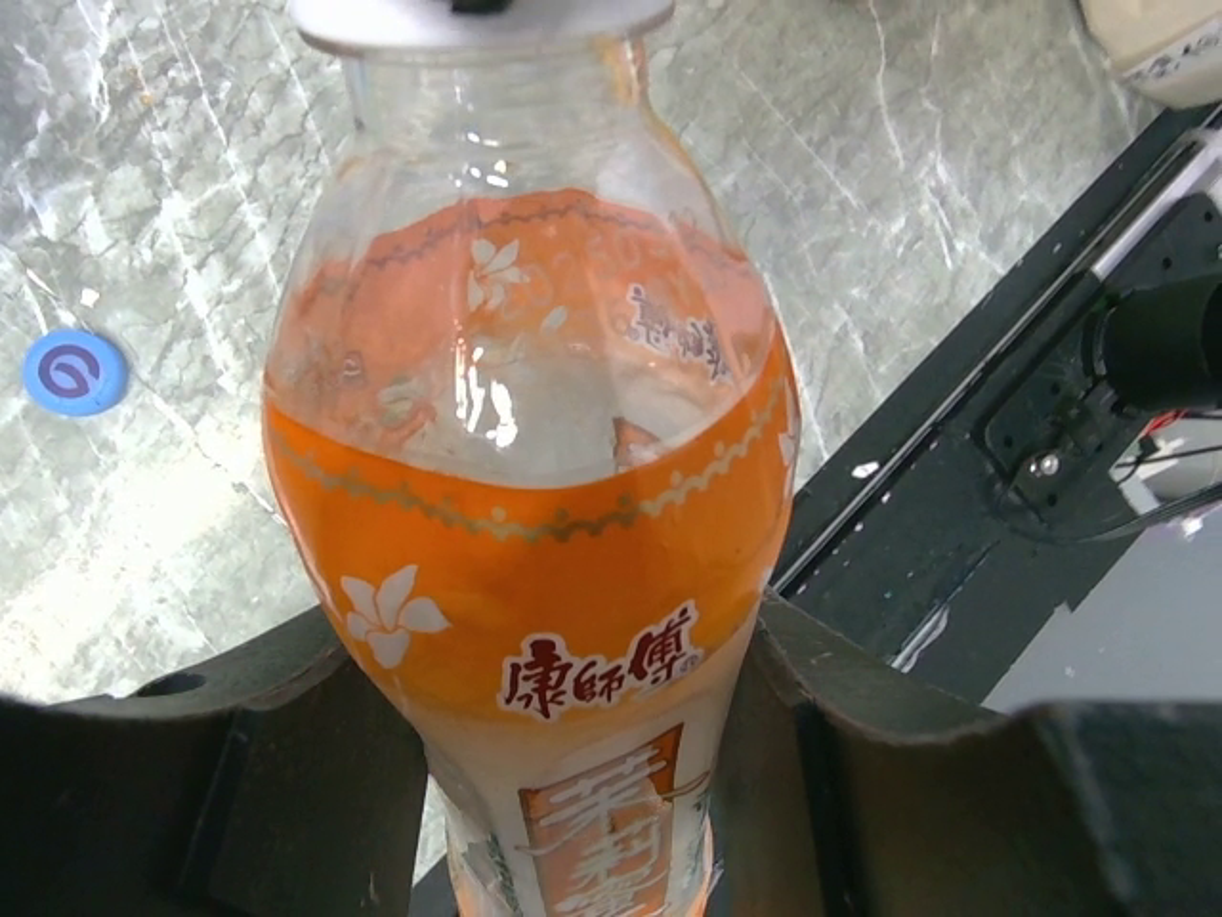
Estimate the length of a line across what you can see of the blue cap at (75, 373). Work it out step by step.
Physical size ≈ 3.1 cm
Opposite edges: (75, 331), (75, 415)
Size in pixels = 415 - 331 = 84 px
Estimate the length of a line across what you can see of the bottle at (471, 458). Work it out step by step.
Physical size ≈ 5.3 cm
Opposite edges: (268, 458), (793, 458)
Size in pixels = 793 - 268 = 525 px
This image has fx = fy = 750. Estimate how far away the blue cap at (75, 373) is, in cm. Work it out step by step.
Depth = focal length × physical size / size in pixels = 750 × 3.1 / 84 = 27.7 cm
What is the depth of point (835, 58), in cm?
35.6
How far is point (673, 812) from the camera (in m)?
0.102
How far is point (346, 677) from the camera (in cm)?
8.2
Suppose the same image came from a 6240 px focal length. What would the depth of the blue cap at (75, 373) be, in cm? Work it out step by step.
Depth = focal length × physical size / size in pixels = 6240 × 3.1 / 84 = 230.3 cm
